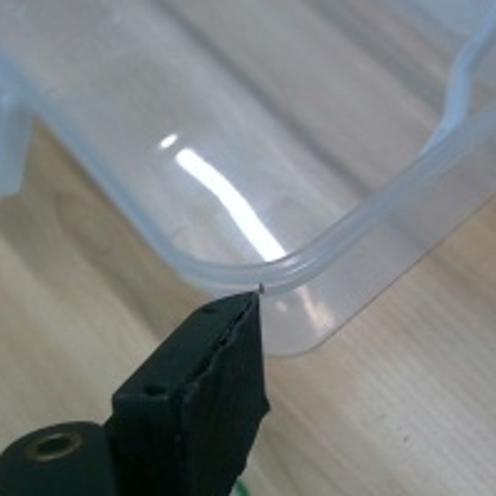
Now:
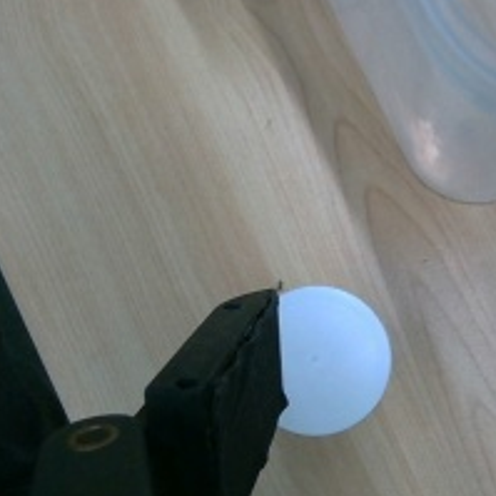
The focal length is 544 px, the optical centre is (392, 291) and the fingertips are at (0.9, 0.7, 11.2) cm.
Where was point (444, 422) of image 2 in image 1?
out of view
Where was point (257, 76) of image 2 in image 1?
[104, 308]
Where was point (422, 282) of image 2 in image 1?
[273, 431]
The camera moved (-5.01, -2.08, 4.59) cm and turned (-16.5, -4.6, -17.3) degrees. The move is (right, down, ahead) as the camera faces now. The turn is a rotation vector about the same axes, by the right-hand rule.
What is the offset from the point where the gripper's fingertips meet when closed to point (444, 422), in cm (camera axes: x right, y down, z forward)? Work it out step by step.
Same point in image 1: out of view, so can't triangulate
Depth by eye ≈ 19.9 cm
Right of the camera = (x − centre x) × depth ÷ focal length = (444 − 392) × 19.9 ÷ 544 = 1.9 cm
Down from the camera = (y − centre y) × depth ÷ focal length = (422 − 291) × 19.9 ÷ 544 = 4.8 cm
From the fingertips = (right, down, depth) − fingertips = (1.9, 4.8, 19.9) − (0.9, 0.7, 11.2) = (1.0, 4.1, 8.7) cm
Between the fingers? no
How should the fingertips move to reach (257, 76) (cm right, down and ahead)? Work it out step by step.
Same point in image 1: (104, 308)
Lens distortion: small
With the camera's turn undone = (104, 308) rotated by (16.5, 4.6, 17.3) degrees = (175, 70)
Disparity in x = 175 − 257 = -82 px
Pixels from centre = 175 − 392 = -217 px
Depth = (focal length × move right − pixels from centre × move ahead) ÷ disparity = (544 × (-5.01) − (-217) × 4.59) ÷ (-82) = (-2725.44 − (-996.03)) ÷ (-82) = -1729.41 ÷ (-82) = 21.1 cm
Right of the camera = (x − centre x) × depth ÷ focal length = (257 − 392) × 21.1 ÷ 544 = -5.2 cm
Down from the camera = (y − centre y) × depth ÷ focal length = (76 − 291) × 21.1 ÷ 544 = -8.3 cm
From the fingertips = (right, down, depth) − fingertips = (-5.2, -8.3, 21.1) − (0.9, 0.7, 11.2) = (-6.1, -9.0, 9.9) cm
Between the fingers? no
